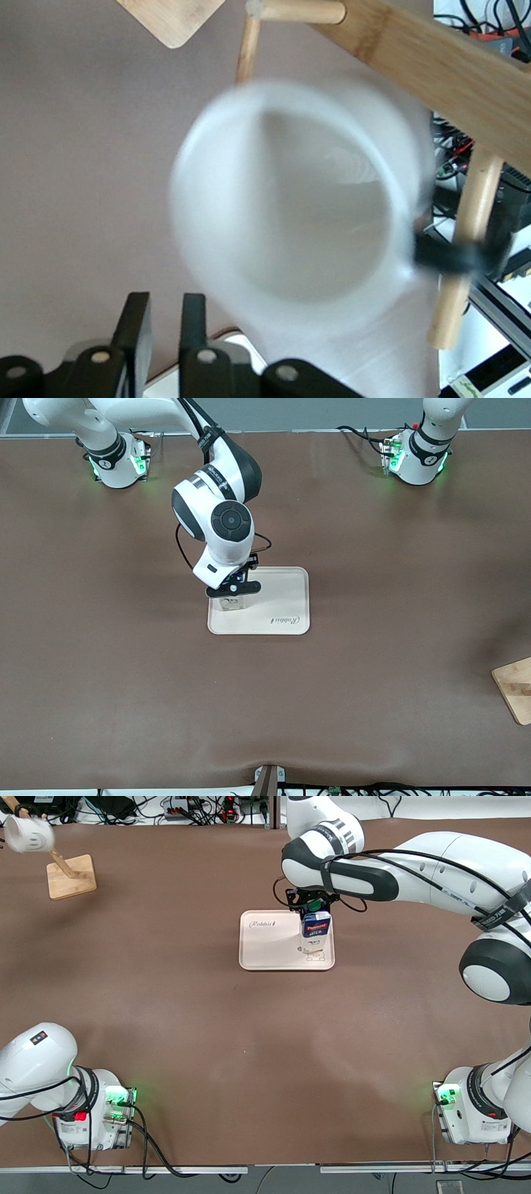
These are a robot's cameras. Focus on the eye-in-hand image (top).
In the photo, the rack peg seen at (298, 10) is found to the right of the gripper.
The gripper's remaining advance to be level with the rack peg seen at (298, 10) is 4.0 cm.
